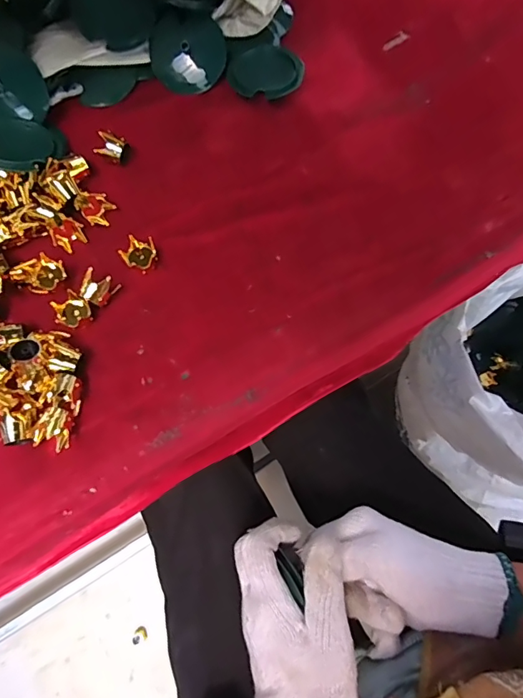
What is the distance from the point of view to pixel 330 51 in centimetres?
47.8

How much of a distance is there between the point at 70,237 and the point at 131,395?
0.155 meters

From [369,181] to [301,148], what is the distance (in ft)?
0.239

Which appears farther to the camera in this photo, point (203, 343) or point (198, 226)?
point (198, 226)

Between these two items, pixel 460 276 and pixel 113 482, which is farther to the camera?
pixel 460 276

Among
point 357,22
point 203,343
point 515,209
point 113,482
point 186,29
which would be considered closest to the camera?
point 113,482

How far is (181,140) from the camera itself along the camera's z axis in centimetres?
42.9

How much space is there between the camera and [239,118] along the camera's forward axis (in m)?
0.436

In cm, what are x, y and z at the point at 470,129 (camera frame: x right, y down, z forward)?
(20.3, -21.3, 43.7)

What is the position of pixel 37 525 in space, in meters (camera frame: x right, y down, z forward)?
(-0.159, 0.126, 0.320)

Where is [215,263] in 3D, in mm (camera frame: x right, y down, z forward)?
(-40, -74, 390)

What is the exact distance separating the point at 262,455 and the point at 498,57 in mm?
489

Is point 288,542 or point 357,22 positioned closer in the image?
point 288,542

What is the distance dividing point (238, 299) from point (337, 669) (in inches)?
10.64

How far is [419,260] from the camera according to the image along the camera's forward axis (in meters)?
0.394

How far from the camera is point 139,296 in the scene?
0.376m

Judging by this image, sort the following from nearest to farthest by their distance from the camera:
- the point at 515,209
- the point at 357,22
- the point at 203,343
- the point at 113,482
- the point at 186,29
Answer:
the point at 113,482
the point at 203,343
the point at 515,209
the point at 186,29
the point at 357,22

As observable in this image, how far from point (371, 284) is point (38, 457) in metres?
0.297

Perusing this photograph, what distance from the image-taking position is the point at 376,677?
0.330 meters

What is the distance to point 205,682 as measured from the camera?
1.215 ft

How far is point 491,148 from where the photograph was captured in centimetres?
42.8

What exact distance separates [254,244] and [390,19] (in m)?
0.324

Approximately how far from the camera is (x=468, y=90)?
0.457 meters
